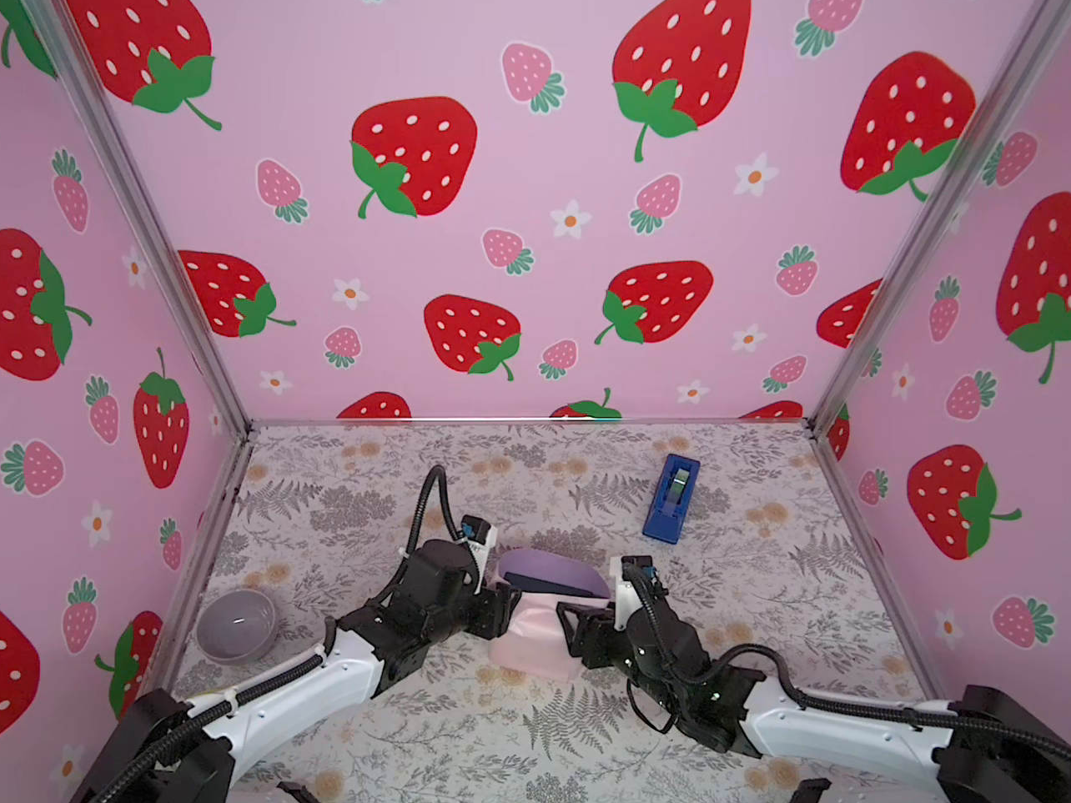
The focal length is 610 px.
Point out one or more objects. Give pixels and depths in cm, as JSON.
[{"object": "blue tape dispenser", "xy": [671, 500], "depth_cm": 104.5}]
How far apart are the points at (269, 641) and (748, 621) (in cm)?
73.2
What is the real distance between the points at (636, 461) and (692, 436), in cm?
14.0
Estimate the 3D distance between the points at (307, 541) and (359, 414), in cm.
32.7
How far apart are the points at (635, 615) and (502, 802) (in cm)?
33.8
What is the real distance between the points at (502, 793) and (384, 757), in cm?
16.8
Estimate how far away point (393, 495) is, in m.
1.127
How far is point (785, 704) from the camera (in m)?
0.578
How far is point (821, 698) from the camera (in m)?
0.550
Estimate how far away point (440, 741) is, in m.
0.849
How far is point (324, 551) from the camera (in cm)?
104.9
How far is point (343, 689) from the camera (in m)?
0.563
